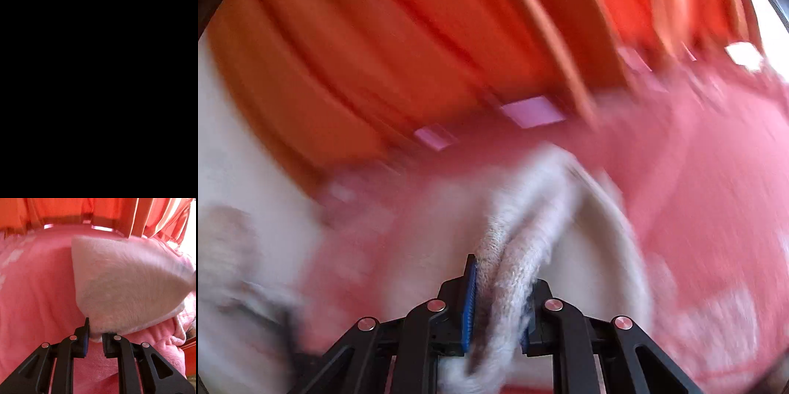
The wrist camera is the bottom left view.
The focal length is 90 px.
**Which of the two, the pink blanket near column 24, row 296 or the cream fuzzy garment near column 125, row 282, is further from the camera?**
The pink blanket

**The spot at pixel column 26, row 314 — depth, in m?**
0.126 meters

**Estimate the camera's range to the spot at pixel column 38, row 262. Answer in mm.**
207 millimeters

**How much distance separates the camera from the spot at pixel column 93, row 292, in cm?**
11.8 centimeters

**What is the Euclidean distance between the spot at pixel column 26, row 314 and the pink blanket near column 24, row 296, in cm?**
4.4 centimeters

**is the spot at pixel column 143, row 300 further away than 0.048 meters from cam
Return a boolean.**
True

